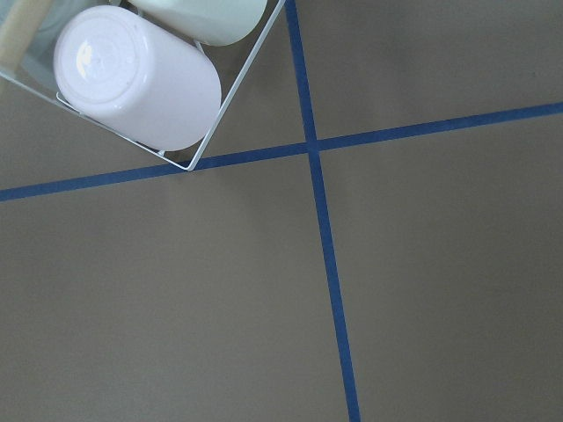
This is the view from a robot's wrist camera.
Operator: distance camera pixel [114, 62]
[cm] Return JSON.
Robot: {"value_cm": 20.4}
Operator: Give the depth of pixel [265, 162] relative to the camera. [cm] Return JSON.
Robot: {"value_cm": 36.7}
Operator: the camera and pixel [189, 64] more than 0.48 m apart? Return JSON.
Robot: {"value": false}
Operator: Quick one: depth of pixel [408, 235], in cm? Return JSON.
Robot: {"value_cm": 36.6}
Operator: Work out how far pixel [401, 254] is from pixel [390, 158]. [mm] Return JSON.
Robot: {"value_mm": 86}
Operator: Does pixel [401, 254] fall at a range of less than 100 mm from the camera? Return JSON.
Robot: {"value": false}
